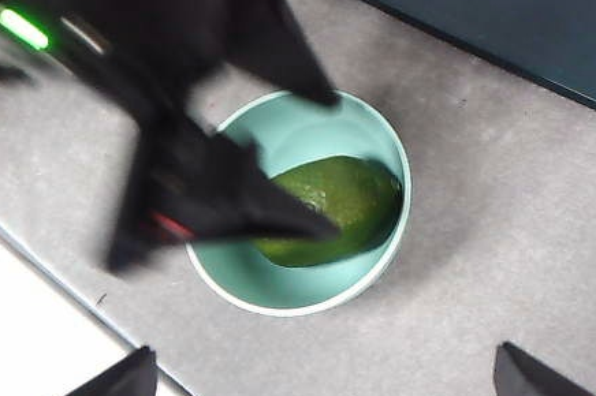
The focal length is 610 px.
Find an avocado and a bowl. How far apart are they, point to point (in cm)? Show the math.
Avocado: pixel (351, 198), depth ≈ 30.3 cm
Bowl: pixel (289, 295), depth ≈ 32.0 cm
Gap across the image ≈ 6.0 cm
Depth gap = 32.0 − 30.3 = 1.7 cm
Straight-line distance = √(gap across the image² + depth gap²) = √(6.0² + 1.7²) = 6.2 cm
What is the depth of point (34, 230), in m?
0.412
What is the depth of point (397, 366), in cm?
32.1
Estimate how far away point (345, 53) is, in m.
0.386
